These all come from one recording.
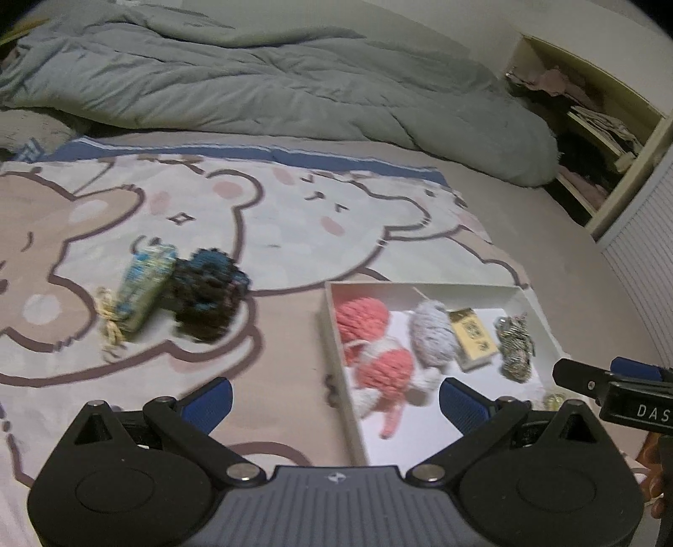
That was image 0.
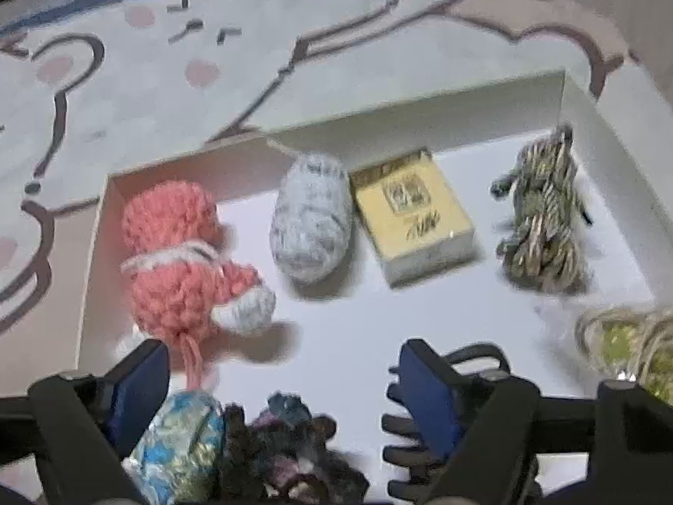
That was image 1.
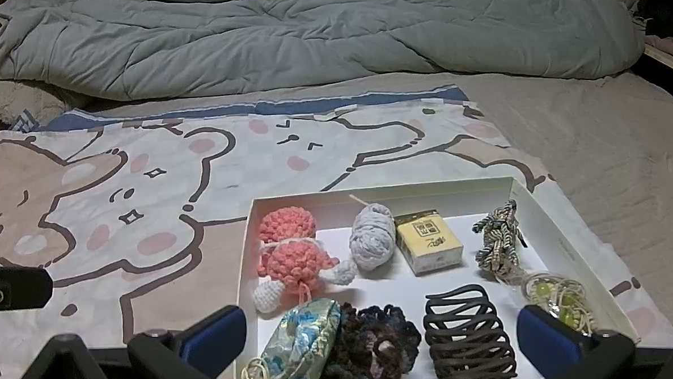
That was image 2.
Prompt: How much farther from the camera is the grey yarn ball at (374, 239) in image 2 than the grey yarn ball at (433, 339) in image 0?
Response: 8.5 centimeters

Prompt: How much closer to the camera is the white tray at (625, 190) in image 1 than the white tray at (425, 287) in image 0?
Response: 7.6 centimeters

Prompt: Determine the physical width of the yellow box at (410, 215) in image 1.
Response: 5.6 centimeters

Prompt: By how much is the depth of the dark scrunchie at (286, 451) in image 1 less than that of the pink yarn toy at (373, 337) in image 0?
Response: 9.1 centimeters

